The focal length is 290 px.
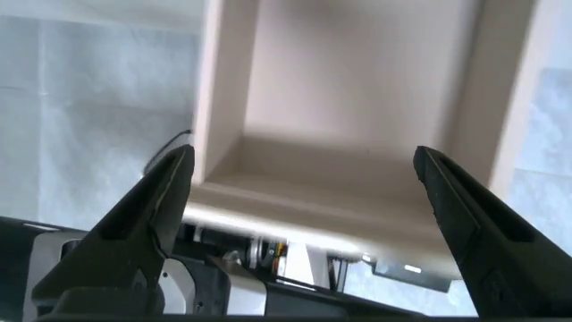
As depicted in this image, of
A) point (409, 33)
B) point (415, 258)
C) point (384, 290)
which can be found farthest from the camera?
point (384, 290)

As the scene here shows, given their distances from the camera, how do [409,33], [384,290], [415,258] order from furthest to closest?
1. [384,290]
2. [409,33]
3. [415,258]

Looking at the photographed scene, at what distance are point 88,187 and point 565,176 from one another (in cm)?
138.8

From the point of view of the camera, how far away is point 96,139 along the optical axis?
978mm

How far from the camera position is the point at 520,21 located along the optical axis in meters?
0.294

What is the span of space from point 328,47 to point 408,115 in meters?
0.161

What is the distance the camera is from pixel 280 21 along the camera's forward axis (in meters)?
0.464

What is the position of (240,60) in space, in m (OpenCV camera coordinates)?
(-0.066, -0.149, 0.438)

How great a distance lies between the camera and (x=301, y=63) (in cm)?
46.6

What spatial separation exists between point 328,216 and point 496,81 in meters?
0.239

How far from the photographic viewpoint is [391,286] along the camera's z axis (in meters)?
0.821

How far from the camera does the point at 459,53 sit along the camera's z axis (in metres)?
0.412

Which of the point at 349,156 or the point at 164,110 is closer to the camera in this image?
the point at 349,156

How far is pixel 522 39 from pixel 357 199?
25.7 centimetres

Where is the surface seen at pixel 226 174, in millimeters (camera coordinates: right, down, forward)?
(-89, 23, 448)

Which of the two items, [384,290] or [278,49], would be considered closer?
[278,49]

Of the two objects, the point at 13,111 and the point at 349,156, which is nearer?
the point at 349,156

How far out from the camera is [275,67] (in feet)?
1.559

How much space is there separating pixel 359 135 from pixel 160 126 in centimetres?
68.7

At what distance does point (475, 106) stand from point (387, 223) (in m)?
0.186

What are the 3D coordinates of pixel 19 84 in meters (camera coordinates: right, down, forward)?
(-0.847, -0.239, 0.926)

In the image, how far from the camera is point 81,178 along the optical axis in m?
1.020

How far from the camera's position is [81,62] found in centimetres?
93.9
